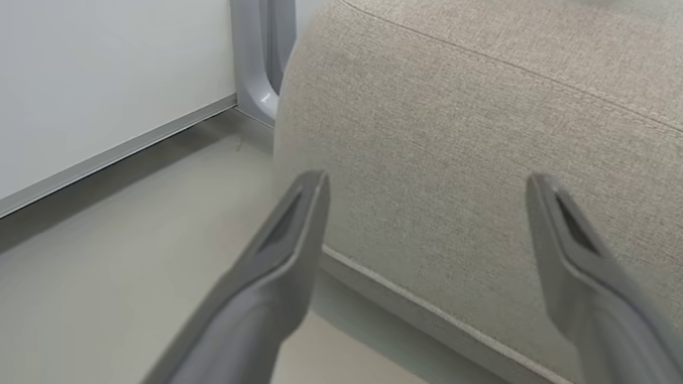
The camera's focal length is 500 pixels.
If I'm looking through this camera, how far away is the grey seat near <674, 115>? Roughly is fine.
Looks like 27 centimeters.

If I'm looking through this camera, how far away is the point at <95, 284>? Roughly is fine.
Looks like 55 centimeters.

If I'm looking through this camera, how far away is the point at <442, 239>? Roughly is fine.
Looks like 36 centimeters.

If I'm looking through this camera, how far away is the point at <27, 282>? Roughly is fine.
Looks like 55 centimeters.

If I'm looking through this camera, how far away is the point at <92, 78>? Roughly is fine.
Looks like 54 centimeters.

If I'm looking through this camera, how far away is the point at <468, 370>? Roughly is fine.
Looks like 50 centimeters.

